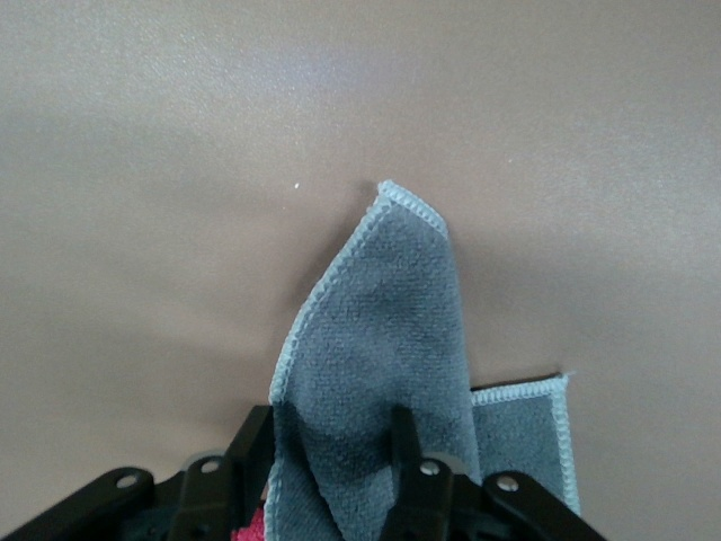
1. The towel located at column 374, row 343 — left of the gripper or not?
no
2. vertical gripper-frame offset to the towel located at column 374, row 343?
up: 0.037 meters
